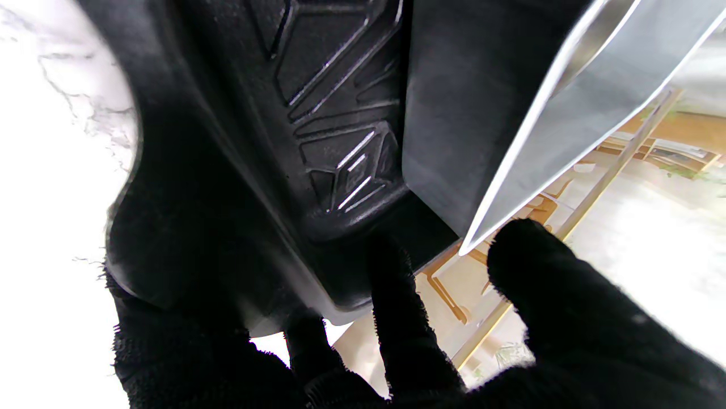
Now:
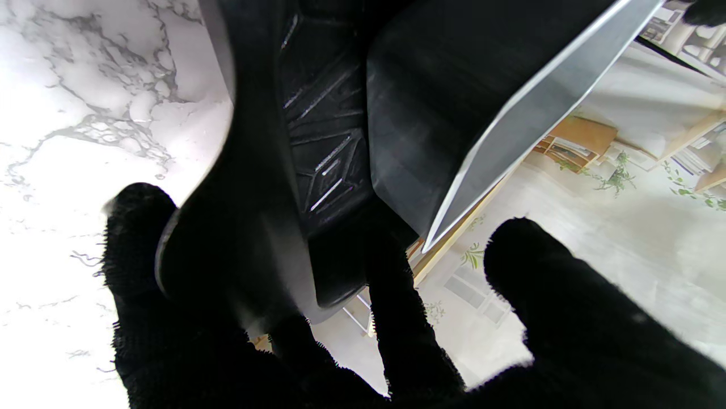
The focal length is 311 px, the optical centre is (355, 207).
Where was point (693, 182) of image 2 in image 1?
out of view
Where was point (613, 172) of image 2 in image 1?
out of view
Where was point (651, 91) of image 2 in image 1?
out of view
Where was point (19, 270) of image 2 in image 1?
[102, 332]
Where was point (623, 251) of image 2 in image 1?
out of view
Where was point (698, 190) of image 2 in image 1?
out of view
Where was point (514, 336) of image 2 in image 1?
hidden
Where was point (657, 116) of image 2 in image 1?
out of view
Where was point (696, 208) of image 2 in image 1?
out of view
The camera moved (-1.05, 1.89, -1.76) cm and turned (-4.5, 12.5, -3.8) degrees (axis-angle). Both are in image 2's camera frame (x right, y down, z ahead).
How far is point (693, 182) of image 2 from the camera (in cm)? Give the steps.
In image 1: out of view, so can't triangulate
Depth by eye ≈ 89.5 cm
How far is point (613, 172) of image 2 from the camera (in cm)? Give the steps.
In image 1: out of view, so can't triangulate
Depth by eye ≈ 94.3 cm
